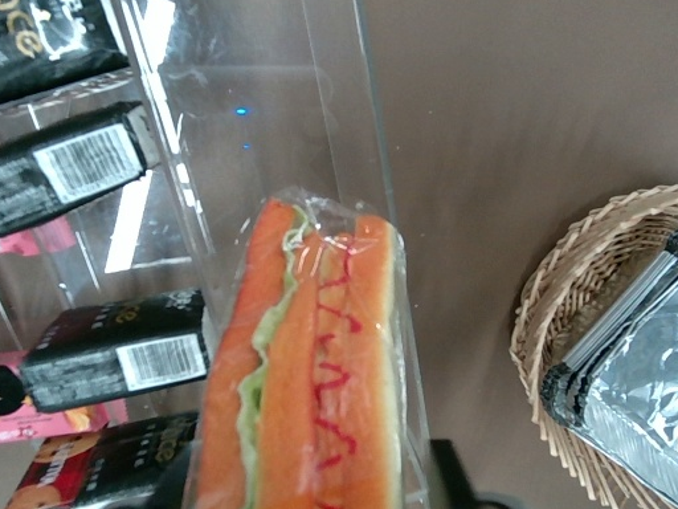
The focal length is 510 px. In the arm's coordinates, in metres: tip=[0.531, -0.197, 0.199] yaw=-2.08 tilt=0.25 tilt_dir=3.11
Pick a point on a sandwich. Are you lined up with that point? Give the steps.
Sandwich: pixel (295, 465)
Where the gripper would land: (324, 455)
Error right in the picture ≈ -0.007 m
Error up in the picture ≈ 0.027 m
Picture right, in the arm's axes = (cos(yaw), sin(yaw)) = (cos(-2.08), sin(-2.08)) = (-0.487, -0.873)
Picture up, in the arm's axes = (-sin(yaw), cos(yaw)) = (0.873, -0.487)
Move = error right × picture right + error up × picture up = -0.007 × (-0.487, -0.873) + 0.027 × (0.873, -0.487) = (0.027, -0.007) m
Target = tip + move = (0.531, -0.197) + (0.027, -0.007) = (0.558, -0.204) m
Length of the move = √(0.027² + (-0.007)²) = 0.028 m
Lined up (within 0.02 m)? 0.028 ≥ 0.02, so no
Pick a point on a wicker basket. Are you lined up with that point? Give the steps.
Wicker basket: pixel (576, 267)
Where the gripper would land: (324, 455)
Error right in the picture ≈ 0.164 m
Error up in the picture ≈ 0.001 m
Picture right, in the arm's axes = (cos(yaw), sin(yaw)) = (cos(-2.08), sin(-2.08)) = (-0.487, -0.873)
Picture up, in the arm's axes = (-sin(yaw), cos(yaw)) = (0.873, -0.487)
Move = error right × picture right + error up × picture up = 0.164 × (-0.487, -0.873) + 0.001 × (0.873, -0.487) = (-0.079, -0.144) m
Target = tip + move = (0.531, -0.197) + (-0.079, -0.144) = (0.452, -0.341) m
Length of the move = √((-0.079)² + (-0.144)²) = 0.164 m
Lined up (within 0.02 m)? 0.164 ≥ 0.02, so no
